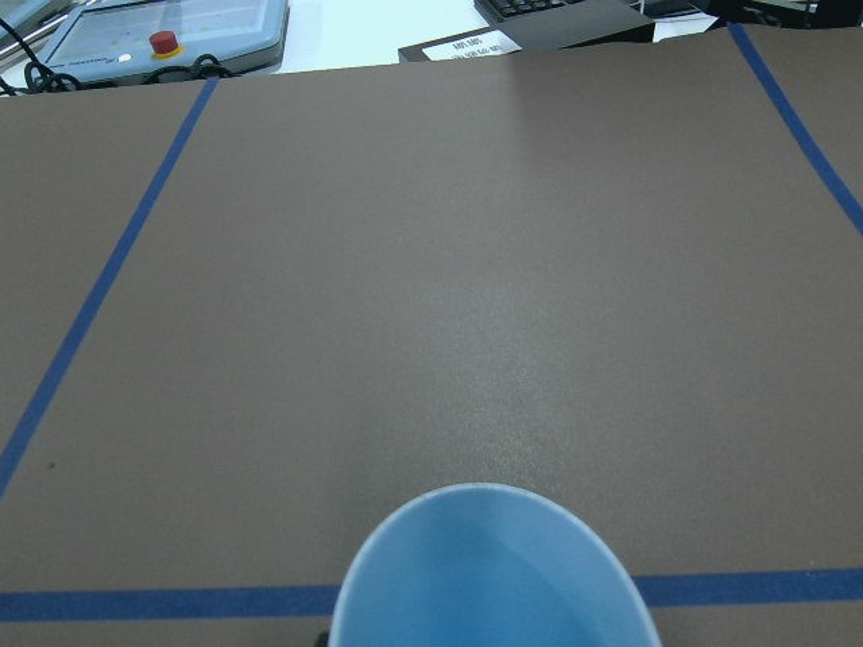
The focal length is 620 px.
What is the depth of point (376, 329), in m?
0.29
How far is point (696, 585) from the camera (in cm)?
20.3
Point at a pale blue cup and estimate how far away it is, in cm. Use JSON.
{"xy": [478, 565], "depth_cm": 16.5}
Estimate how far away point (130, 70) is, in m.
0.68
